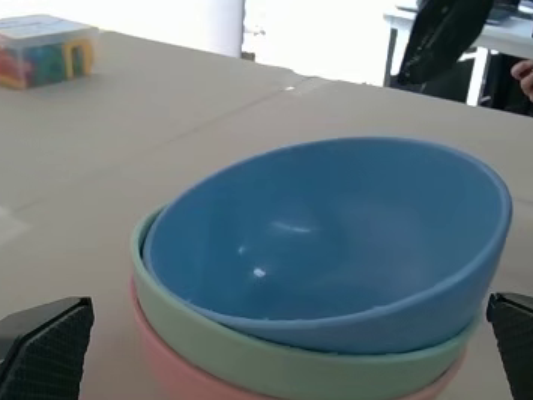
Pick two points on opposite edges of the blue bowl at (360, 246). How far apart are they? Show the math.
Real span ~ 12.4 cm
Edge pixels: (144, 246), (502, 246)
Span in the image = 502 - 144 = 358 px
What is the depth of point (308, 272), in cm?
27.5
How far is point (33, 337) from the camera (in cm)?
7.9
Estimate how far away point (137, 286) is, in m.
0.21
